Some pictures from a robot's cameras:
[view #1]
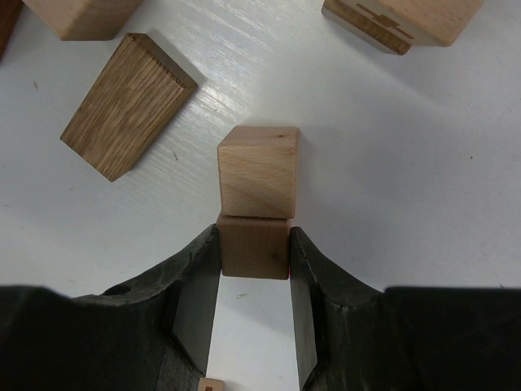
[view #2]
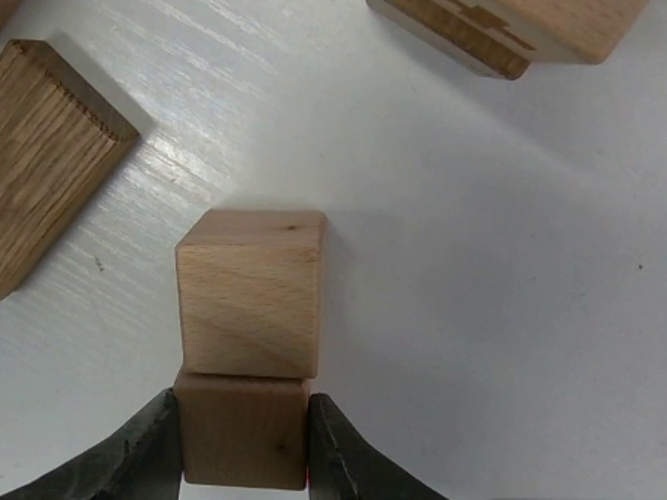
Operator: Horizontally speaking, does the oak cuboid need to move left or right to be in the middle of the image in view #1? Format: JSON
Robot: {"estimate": "right"}
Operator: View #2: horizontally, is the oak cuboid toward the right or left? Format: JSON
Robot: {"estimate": "left"}
